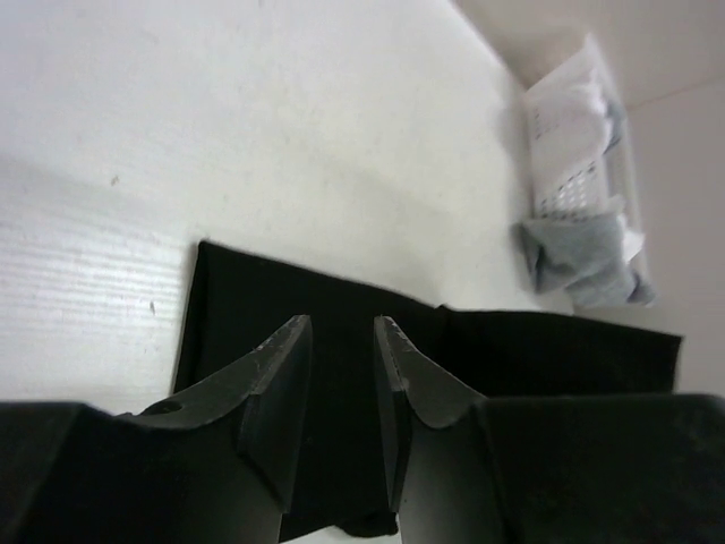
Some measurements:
Suppose you drive the end effector forward by 5 cm. Would you still come up short of the clothes located at (510, 353)? True or false?
Answer:
true
Please report the left/right offset of the clothes located at (510, 353) from the gripper.
Answer:
right 12.2 cm
